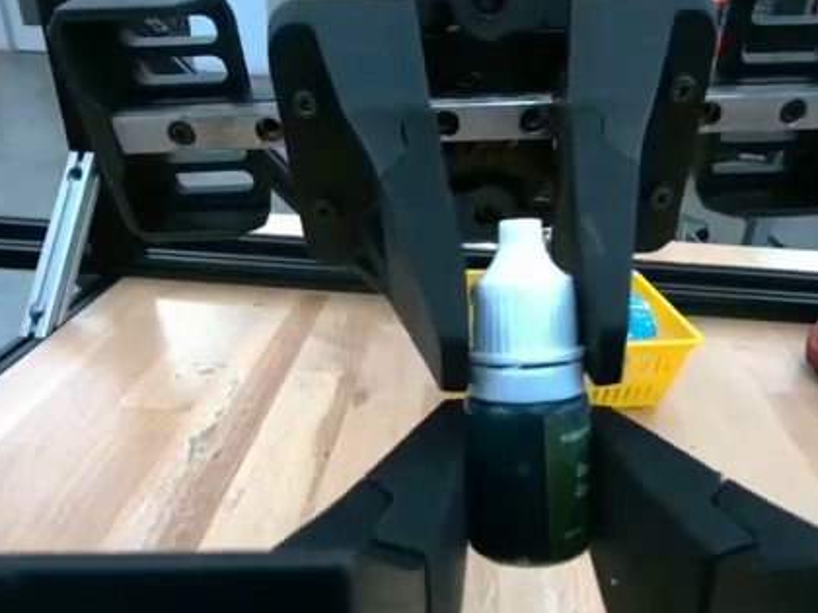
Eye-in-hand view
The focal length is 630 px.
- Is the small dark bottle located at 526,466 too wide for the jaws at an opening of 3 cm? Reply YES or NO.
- NO
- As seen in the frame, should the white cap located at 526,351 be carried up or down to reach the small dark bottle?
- down
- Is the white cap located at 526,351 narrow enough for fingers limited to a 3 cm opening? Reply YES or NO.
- YES
